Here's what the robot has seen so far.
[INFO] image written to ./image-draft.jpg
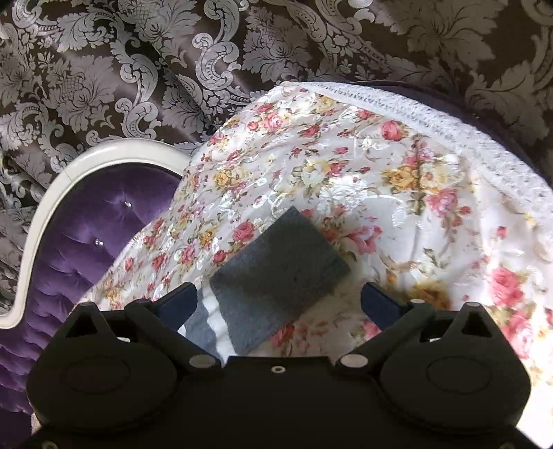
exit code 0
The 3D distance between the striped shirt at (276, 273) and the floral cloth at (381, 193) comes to 96 mm.
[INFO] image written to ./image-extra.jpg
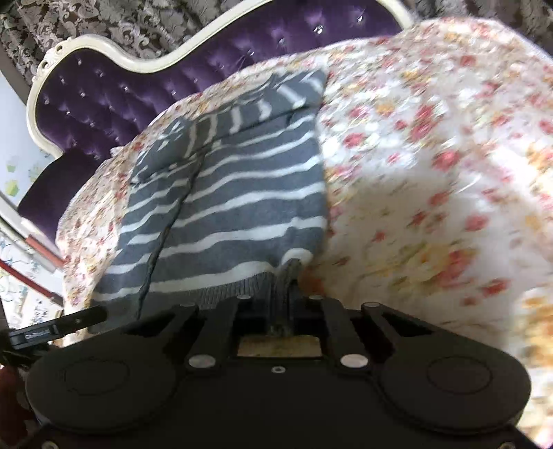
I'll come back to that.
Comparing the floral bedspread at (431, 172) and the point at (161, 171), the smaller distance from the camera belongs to the floral bedspread at (431, 172).
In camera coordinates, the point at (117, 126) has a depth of 746 mm.
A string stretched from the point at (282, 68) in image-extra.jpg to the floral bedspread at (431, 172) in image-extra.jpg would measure 450 mm.
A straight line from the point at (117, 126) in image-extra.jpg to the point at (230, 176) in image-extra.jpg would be 768 mm long.
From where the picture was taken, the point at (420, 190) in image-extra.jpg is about 156 mm away.
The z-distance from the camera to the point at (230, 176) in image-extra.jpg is 279 mm.
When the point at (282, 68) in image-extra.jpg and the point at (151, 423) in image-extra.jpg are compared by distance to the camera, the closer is the point at (151, 423) in image-extra.jpg.
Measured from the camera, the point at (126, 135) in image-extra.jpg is 774 mm away.
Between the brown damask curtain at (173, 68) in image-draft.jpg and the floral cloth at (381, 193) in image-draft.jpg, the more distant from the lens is the brown damask curtain.
